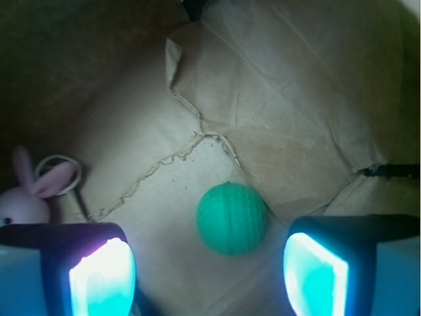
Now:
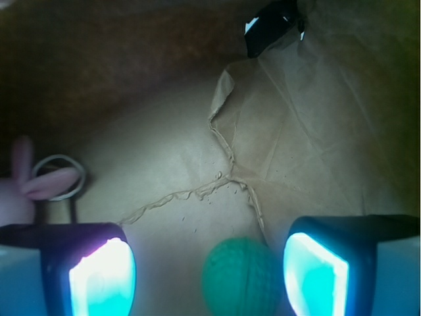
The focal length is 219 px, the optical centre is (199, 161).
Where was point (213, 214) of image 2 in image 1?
[197, 169]
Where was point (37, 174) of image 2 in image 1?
[39, 175]
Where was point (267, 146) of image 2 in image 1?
[229, 96]
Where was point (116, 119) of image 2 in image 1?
[93, 112]
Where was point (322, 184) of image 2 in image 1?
[287, 116]
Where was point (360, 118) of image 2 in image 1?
[302, 45]
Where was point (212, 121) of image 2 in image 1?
[171, 88]
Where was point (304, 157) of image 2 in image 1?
[265, 96]
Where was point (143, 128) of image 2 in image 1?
[117, 113]
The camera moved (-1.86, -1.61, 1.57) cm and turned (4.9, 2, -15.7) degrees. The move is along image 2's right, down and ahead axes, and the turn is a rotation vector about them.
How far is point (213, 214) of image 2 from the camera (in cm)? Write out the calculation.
Match in image 1: (197, 169)
Lens distortion: small
With the camera's turn undone = (197, 169) rotated by (-4.9, -2, 15.7) degrees = (185, 186)
Disparity in x = 185 - 213 = -28 px
Pixels from centre = 185 - 199 = -14 px
Depth = (focal length * move right - pixels from centre * move ahead) / disparity = (219 * (-1.86) - (-14) * 1.57) / (-28) = (-407.34 - (-21.98)) / (-28) = -385.36 / (-28) = 13.8 cm
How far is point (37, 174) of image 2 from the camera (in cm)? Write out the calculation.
Match in image 1: (39, 175)
Lens distortion: too large to triangulate
Estimated depth ~ 12.3 cm
